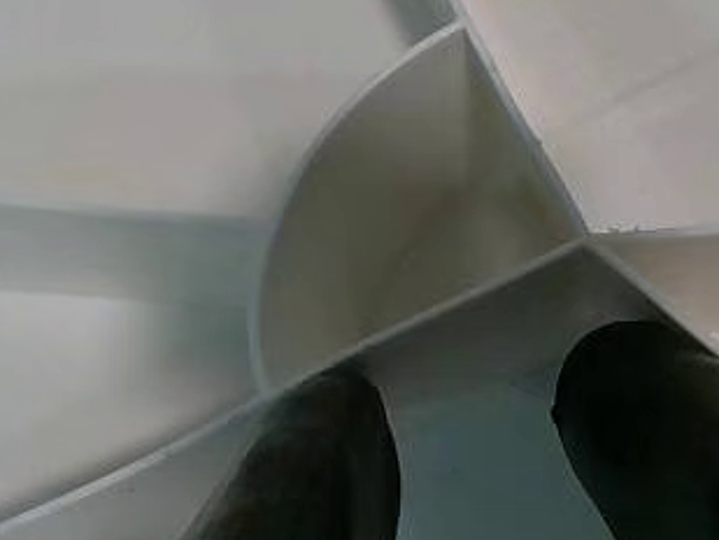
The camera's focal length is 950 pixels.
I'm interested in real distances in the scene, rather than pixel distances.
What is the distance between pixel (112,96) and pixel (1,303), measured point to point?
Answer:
I get 4.1 cm.
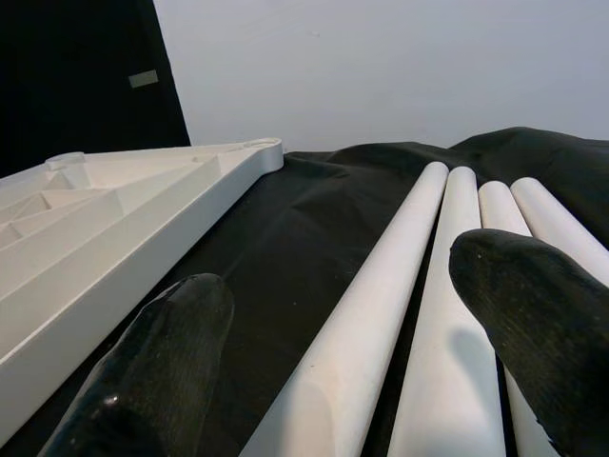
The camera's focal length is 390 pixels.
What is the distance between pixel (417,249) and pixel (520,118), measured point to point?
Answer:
I get 40.1 cm.
